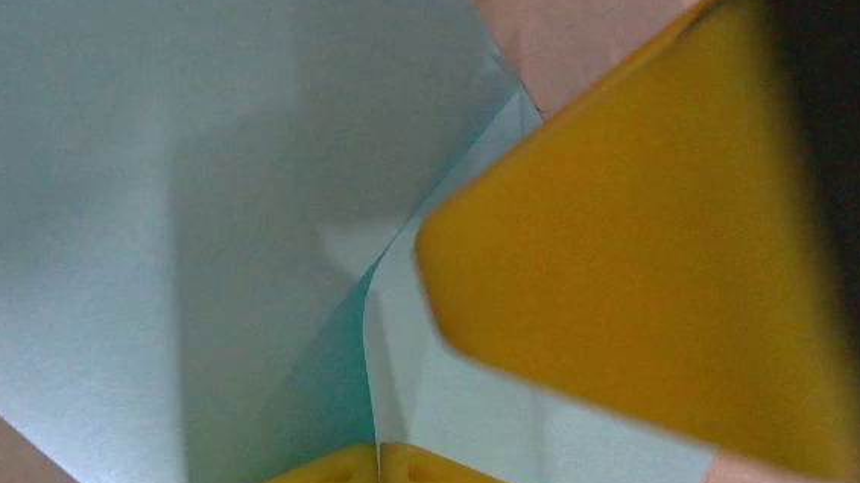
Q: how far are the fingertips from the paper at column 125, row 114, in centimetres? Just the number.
6.5
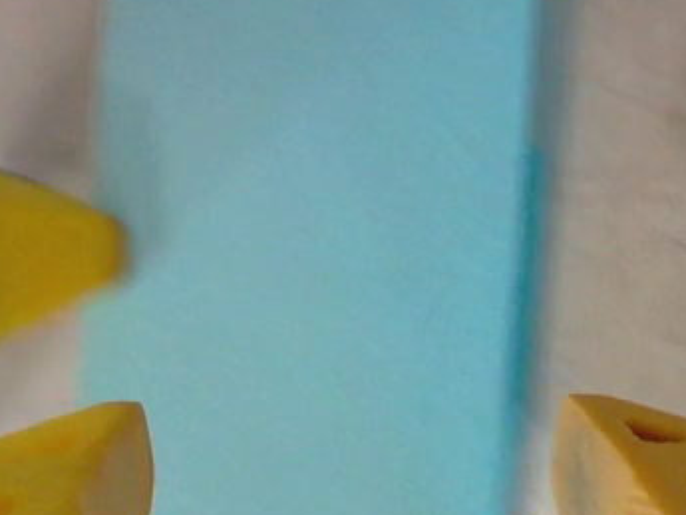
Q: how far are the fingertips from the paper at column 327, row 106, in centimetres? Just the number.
9.5
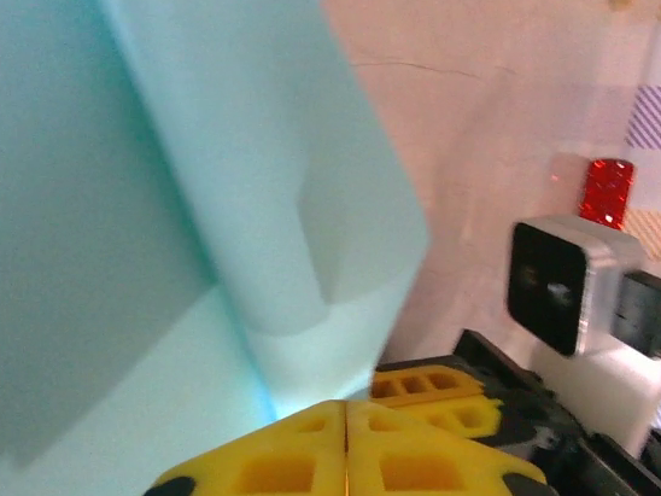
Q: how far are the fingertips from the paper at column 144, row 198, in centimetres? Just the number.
6.2
